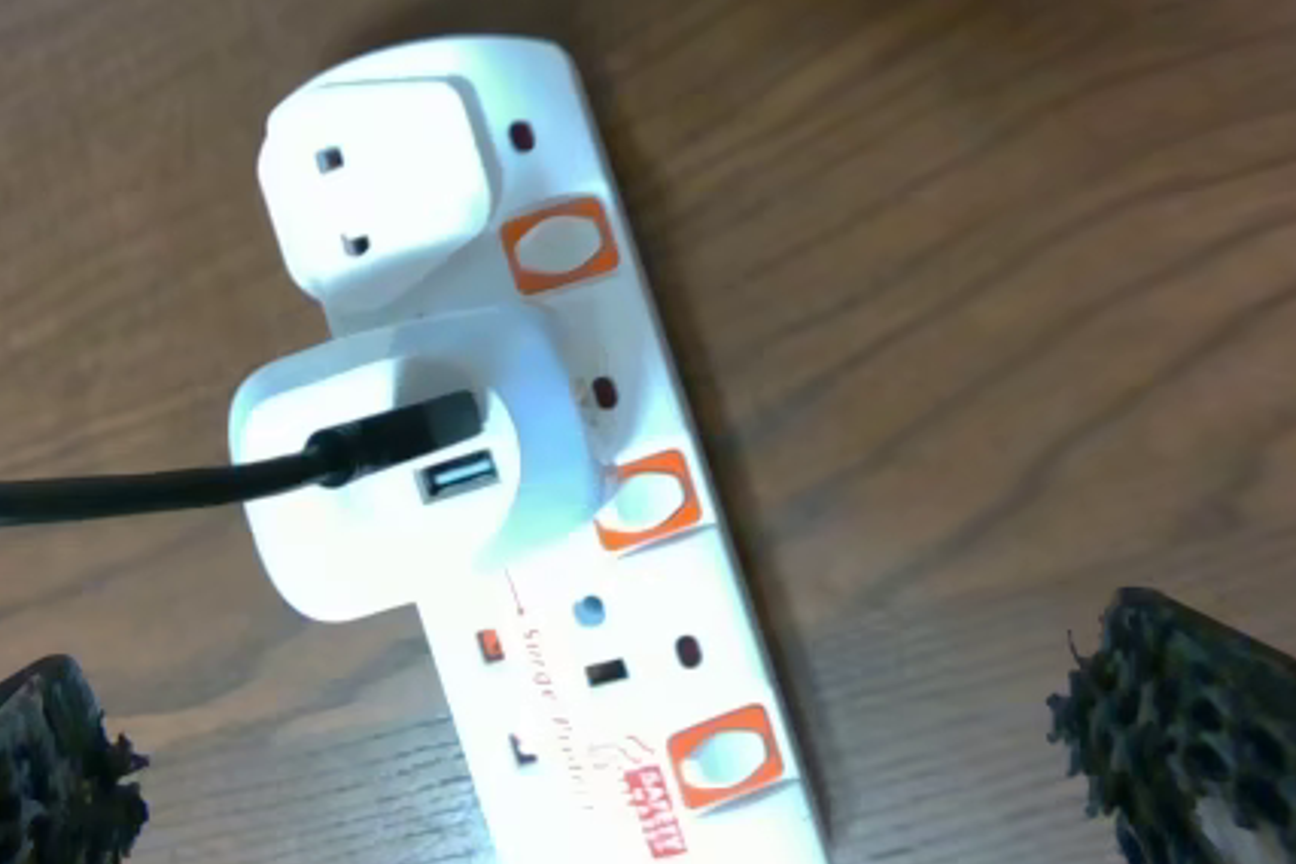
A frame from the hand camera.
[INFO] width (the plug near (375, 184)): 4.8 centimetres
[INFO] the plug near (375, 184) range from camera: 20.3 centimetres
